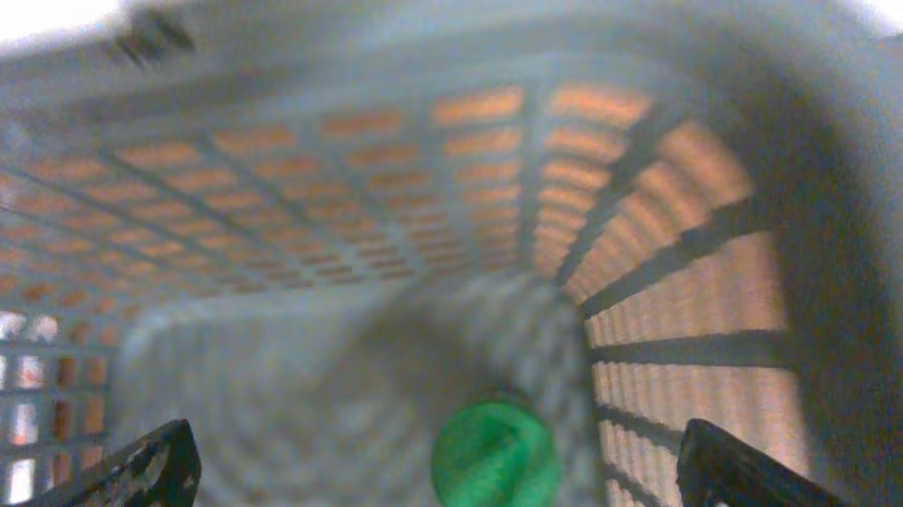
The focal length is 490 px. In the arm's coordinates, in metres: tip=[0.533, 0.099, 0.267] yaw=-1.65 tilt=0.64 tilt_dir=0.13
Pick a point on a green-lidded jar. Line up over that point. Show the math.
Green-lidded jar: at (496, 471)
Where the gripper would land: (499, 387)
Error right in the image ≈ 0.001 m
Error up in the image ≈ -0.039 m
Image right, in the arm's axes = (cos(yaw), sin(yaw)) = (cos(-1.65), sin(-1.65)) = (-0.079, -0.997)
Image up, in the arm's axes = (-sin(yaw), cos(yaw)) = (0.997, -0.079)
Move = error right * image right + error up * image up = 0.001 * (-0.079, -0.997) + (-0.039) * (0.997, -0.079) = (-0.039, 0.002) m
New position = tip + move = (0.533, 0.099) + (-0.039, 0.002) = (0.494, 0.101) m
Length of the move = sqrt((-0.039)^2 + 0.002^2) = 0.039 m
Already lined up (within 0.02 m)? 0.039 >= 0.02, so no
